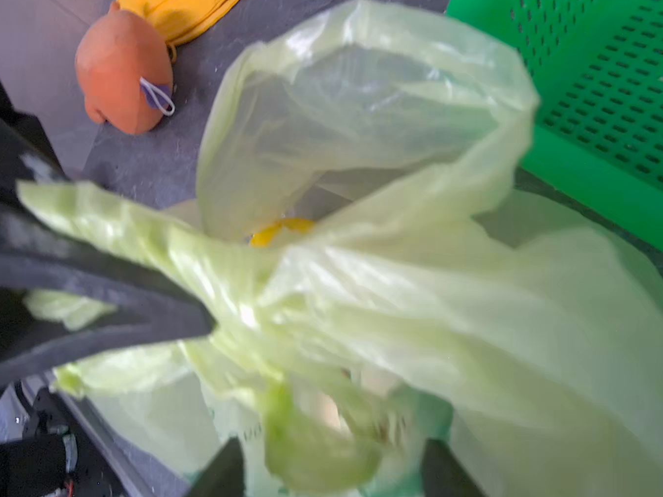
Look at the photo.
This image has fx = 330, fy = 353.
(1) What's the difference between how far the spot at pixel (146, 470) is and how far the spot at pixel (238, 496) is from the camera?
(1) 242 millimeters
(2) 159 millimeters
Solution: (1) 242 millimeters
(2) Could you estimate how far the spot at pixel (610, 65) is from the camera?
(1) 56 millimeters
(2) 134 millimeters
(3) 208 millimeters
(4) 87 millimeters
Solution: (3) 208 millimeters
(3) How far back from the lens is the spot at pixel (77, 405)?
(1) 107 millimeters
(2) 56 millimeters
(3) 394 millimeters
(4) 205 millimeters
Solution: (3) 394 millimeters
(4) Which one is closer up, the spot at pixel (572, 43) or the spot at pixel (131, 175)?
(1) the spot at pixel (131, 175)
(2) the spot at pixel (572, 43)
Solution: (2) the spot at pixel (572, 43)
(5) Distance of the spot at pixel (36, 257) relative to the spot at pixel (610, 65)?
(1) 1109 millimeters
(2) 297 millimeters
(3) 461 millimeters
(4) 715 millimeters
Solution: (2) 297 millimeters
